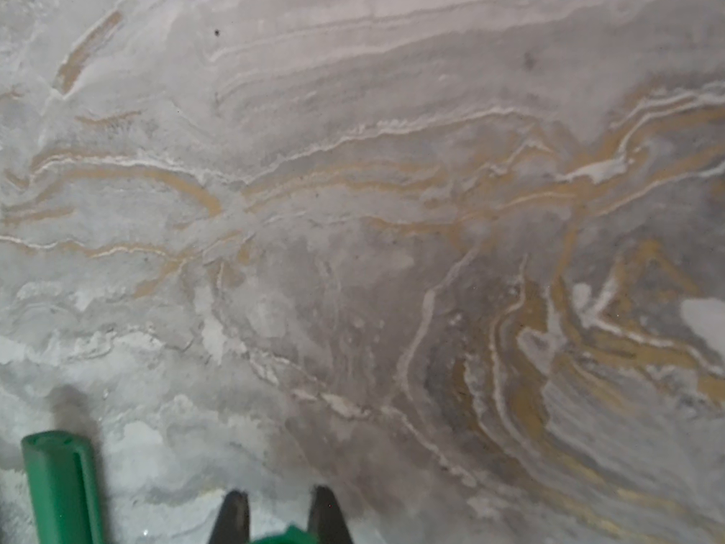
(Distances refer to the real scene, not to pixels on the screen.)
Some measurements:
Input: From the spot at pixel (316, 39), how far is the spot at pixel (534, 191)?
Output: approx 5.3 cm
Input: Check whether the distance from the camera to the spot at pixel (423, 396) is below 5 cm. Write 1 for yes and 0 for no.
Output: 0
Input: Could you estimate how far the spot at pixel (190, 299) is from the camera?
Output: Estimated at 10.7 cm.
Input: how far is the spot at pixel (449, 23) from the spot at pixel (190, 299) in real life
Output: About 7.8 cm, straight-line.
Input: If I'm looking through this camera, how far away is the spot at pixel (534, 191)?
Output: Estimated at 9.9 cm.
